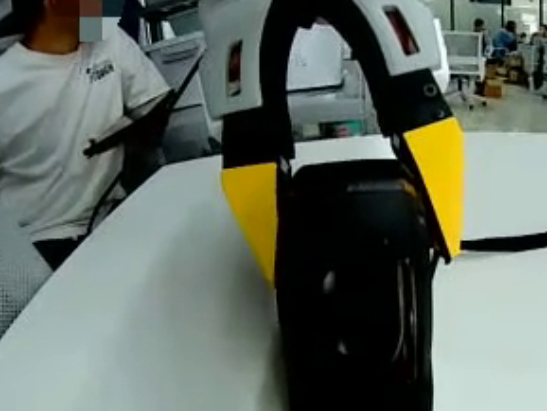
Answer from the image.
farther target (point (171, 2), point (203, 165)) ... point (171, 2)
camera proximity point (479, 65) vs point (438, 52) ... point (438, 52)
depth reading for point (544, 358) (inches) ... 5.2
